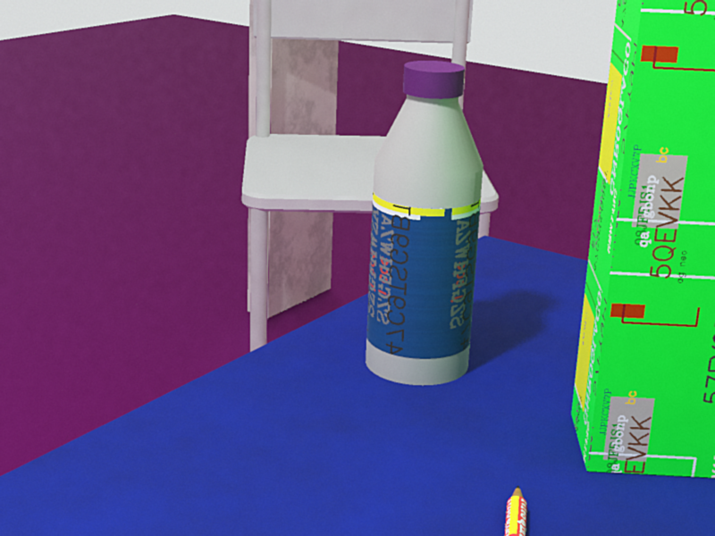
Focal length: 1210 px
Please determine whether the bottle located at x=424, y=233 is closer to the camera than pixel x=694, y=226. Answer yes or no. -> No
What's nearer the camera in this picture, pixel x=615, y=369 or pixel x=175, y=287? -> pixel x=615, y=369
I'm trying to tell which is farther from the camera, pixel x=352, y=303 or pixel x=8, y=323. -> pixel x=8, y=323
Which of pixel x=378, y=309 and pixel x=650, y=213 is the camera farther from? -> pixel x=378, y=309
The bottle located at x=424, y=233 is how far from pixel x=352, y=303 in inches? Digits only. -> 5.6
